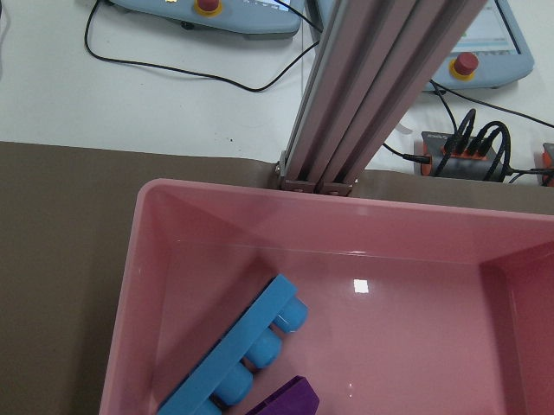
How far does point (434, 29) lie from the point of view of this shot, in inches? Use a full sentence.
From the viewpoint of this photo, point (434, 29) is 7.9 in away.
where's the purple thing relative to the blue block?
The purple piece is next to the blue block, on its right near the bottom edge of the view.
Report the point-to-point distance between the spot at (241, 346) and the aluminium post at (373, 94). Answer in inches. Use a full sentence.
The actual distance between the spot at (241, 346) and the aluminium post at (373, 94) is close to 7.4 in.
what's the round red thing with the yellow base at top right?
looks like an emergency stop button
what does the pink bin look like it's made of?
It looks like smooth, slightly shiny plastic.
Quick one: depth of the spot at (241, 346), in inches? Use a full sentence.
From the viewpoint of this photo, the spot at (241, 346) is 11.2 in away.
